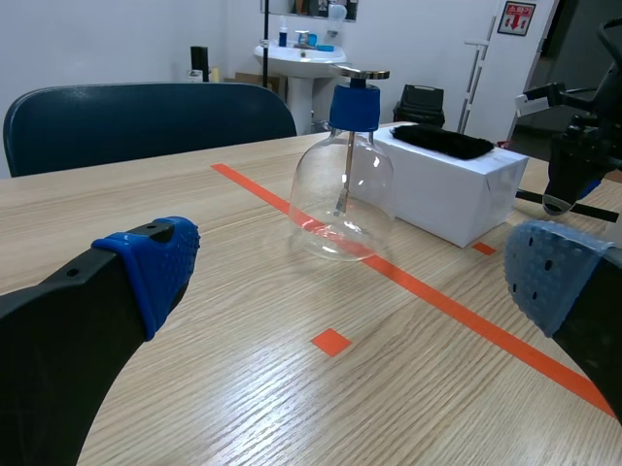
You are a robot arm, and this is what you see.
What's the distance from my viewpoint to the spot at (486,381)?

23.5 centimeters

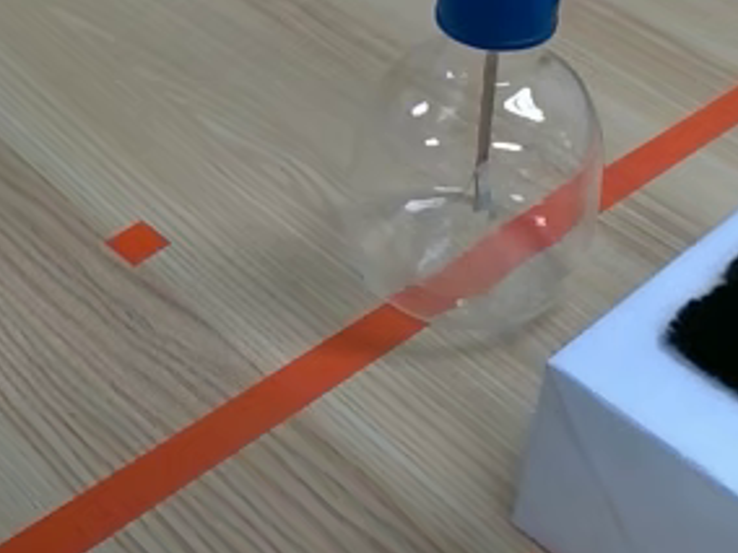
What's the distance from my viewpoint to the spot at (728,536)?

25.1 centimeters

